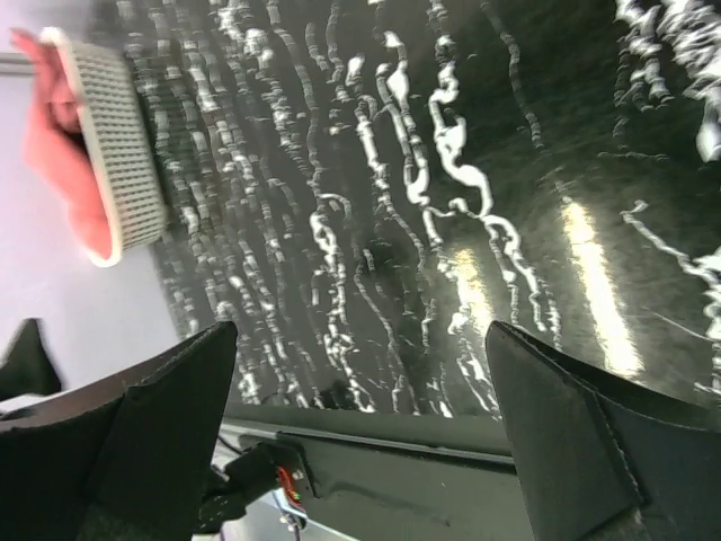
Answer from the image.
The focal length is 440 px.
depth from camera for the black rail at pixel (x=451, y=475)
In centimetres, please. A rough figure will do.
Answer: 37cm.
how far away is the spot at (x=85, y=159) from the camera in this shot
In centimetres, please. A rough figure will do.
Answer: 64cm.
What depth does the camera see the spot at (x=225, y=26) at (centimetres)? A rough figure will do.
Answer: 45cm.
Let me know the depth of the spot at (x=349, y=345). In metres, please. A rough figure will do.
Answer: 0.44m.
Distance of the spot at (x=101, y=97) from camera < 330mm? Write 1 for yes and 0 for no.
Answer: 0
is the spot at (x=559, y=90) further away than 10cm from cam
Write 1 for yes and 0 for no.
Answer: 1
